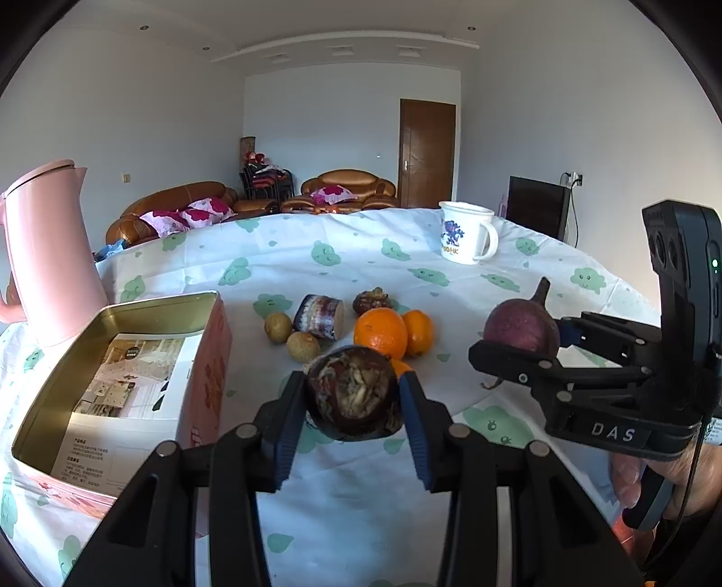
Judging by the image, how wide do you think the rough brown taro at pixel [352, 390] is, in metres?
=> 0.037 m
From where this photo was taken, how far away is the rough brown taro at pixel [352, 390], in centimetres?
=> 10.2 cm
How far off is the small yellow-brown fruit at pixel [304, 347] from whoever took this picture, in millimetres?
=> 213 mm
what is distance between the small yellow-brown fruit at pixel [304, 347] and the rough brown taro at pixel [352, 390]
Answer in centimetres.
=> 11.8 cm
